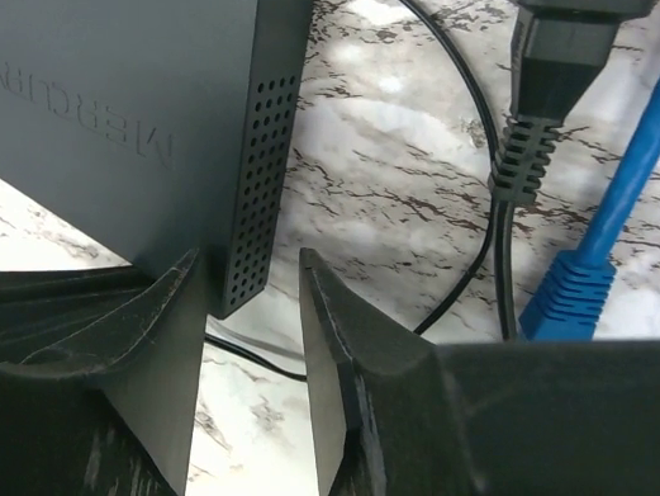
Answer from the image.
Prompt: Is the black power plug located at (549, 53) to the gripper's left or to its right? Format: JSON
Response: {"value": "right"}

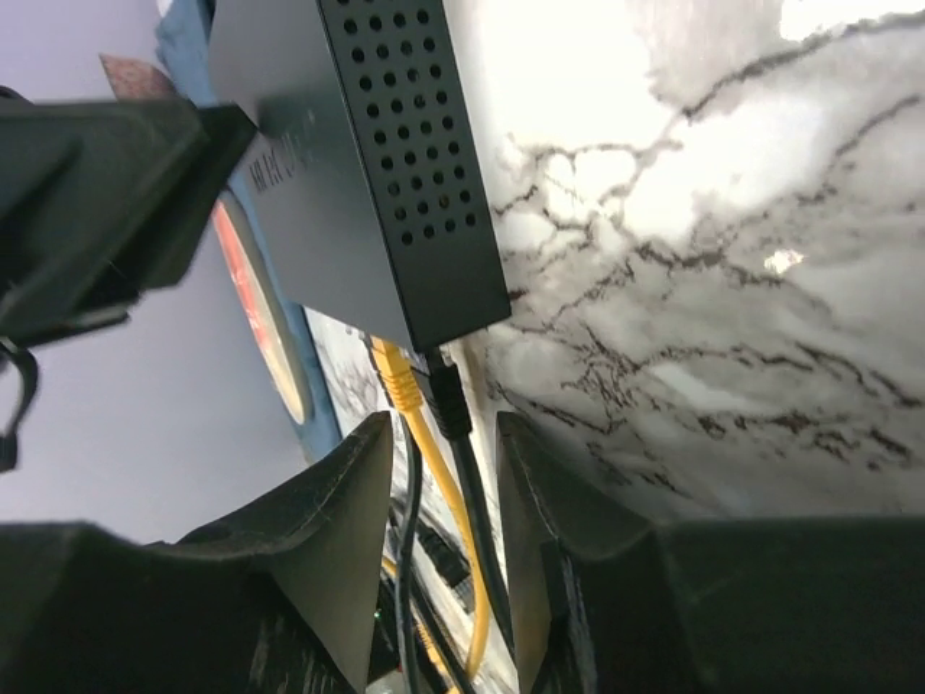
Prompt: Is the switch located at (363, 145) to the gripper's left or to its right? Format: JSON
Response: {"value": "left"}

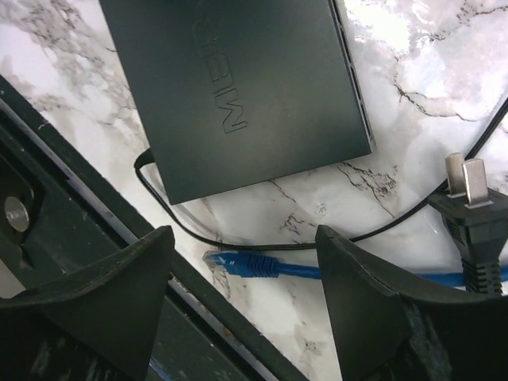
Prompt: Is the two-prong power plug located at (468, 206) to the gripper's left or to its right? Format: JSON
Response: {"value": "right"}

